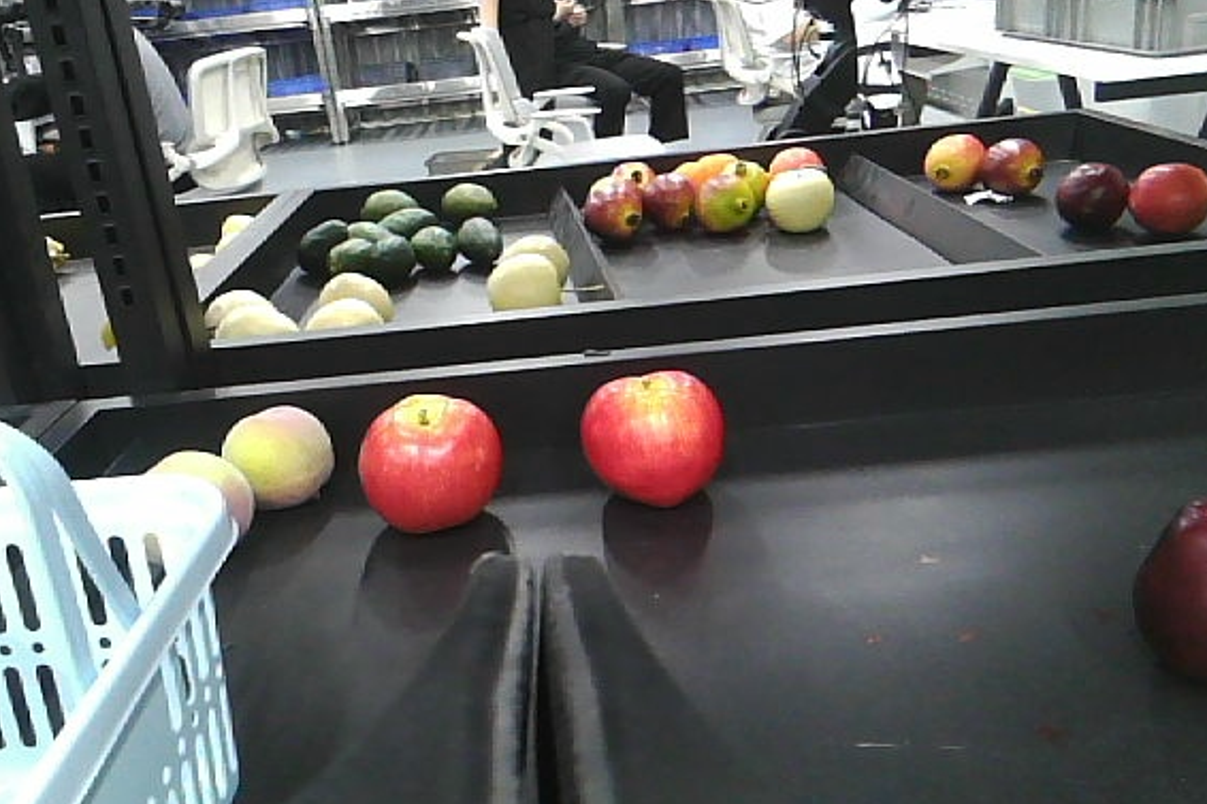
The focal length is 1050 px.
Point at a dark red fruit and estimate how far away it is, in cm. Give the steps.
Position in the image: (1184, 591)
Endpoints: (1177, 515), (1177, 672)
Size in the image = 672 - 515 = 157 px
Real size ≈ 7.3 cm
Depth = focal length × real size / size in the image = 1050 × 7.3 / 157 = 48.8 cm
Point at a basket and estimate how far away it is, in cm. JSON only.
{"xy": [7, 683], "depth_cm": 51.3}
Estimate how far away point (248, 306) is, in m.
0.999
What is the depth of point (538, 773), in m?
0.107
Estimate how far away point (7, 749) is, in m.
0.520
